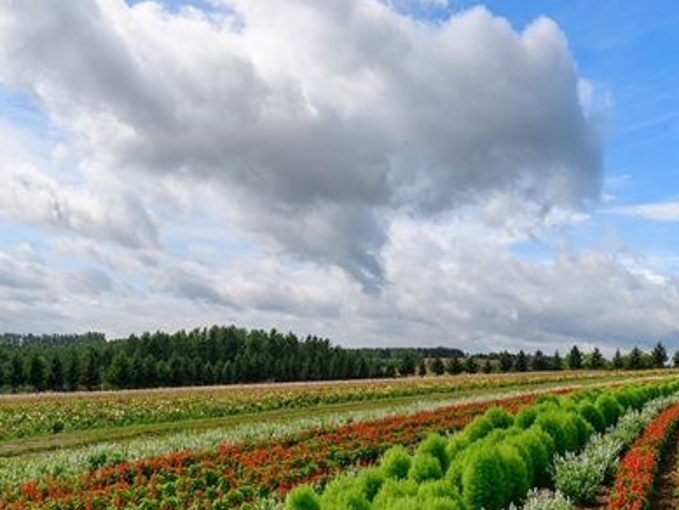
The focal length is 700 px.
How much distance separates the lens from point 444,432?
27.2 meters

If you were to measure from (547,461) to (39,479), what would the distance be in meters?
13.0

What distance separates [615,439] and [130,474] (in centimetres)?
1516

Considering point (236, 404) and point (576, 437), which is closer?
point (576, 437)

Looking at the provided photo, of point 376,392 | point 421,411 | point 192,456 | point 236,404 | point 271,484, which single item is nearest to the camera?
point 271,484

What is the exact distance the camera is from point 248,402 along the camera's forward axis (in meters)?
44.6

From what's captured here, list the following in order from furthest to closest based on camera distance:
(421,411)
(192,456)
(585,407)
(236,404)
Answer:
(236,404)
(421,411)
(585,407)
(192,456)

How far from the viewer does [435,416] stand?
30477mm

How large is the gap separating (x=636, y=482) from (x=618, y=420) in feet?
54.3

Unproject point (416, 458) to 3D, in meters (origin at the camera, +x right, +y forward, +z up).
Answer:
(1.59, 14.47, -4.29)

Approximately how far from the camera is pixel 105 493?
1529 cm

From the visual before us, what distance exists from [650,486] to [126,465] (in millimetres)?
13081

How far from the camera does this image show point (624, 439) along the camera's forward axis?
23073mm

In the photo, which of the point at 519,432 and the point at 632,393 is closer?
the point at 519,432

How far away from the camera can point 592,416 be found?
1056 inches

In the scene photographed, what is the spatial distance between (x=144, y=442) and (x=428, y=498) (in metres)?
16.5

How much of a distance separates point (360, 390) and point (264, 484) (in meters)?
37.2

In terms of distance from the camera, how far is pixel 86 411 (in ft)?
123

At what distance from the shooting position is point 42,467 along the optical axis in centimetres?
1900

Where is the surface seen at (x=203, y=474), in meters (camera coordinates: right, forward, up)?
(-3.57, 17.62, -5.77)

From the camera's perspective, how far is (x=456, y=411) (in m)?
32.8

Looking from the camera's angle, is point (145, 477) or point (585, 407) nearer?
point (145, 477)

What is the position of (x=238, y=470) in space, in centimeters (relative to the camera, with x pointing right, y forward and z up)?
(-275, 1829, -587)
